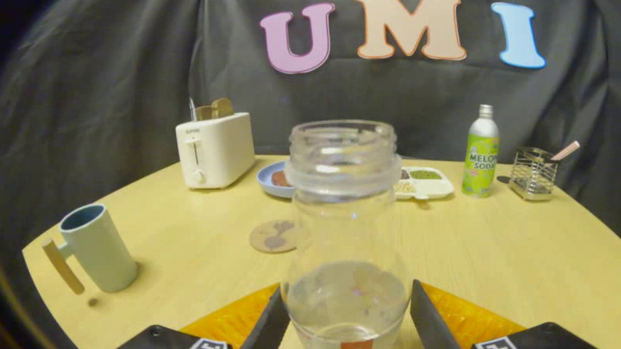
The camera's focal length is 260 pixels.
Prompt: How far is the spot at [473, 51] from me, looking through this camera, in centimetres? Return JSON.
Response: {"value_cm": 57.4}

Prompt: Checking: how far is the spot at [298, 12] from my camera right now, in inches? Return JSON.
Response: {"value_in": 29.4}

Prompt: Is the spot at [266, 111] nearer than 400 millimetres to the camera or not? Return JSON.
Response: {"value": false}

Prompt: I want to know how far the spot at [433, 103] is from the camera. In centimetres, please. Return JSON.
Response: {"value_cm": 70.1}

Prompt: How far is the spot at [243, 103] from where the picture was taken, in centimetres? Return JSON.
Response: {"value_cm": 98.7}

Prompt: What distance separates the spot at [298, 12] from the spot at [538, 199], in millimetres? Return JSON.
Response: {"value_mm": 977}

